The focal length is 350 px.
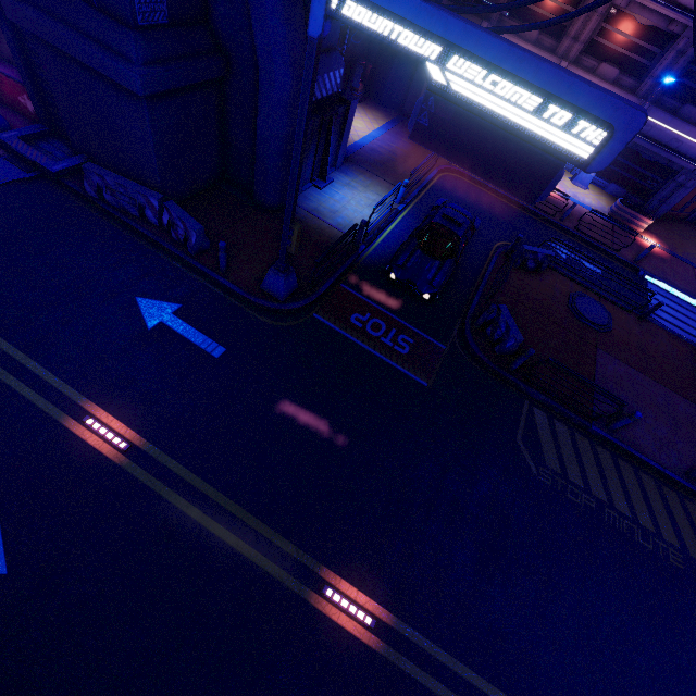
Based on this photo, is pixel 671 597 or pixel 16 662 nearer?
pixel 16 662

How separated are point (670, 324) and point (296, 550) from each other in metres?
19.1

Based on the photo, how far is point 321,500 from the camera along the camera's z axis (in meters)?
7.93

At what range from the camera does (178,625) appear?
6.16m

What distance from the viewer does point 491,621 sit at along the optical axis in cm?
746

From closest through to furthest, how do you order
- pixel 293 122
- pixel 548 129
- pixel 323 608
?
pixel 548 129 → pixel 323 608 → pixel 293 122

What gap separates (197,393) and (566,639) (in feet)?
33.0

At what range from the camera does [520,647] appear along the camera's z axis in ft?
24.0

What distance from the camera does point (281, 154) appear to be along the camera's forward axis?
1140 centimetres

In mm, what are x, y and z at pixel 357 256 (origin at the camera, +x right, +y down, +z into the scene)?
(340, -3379, 12797)

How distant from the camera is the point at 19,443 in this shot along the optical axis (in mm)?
7051

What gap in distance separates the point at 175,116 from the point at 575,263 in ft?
58.4

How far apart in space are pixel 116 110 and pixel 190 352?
7142 mm

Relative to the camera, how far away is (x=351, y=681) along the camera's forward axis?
249 inches

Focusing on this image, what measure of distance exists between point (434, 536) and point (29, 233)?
44.6ft

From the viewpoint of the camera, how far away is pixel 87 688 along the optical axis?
5.48m

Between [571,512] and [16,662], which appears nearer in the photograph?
[16,662]

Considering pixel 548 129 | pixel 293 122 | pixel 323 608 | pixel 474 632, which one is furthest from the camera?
pixel 293 122

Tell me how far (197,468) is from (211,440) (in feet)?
2.13

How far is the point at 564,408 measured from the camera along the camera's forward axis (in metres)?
11.2

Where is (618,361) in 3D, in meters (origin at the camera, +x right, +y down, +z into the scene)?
(10.33, 0.52, 13.30)

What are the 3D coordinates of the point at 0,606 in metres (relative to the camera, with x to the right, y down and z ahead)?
(-5.72, 4.25, 5.73)

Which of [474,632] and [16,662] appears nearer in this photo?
[16,662]
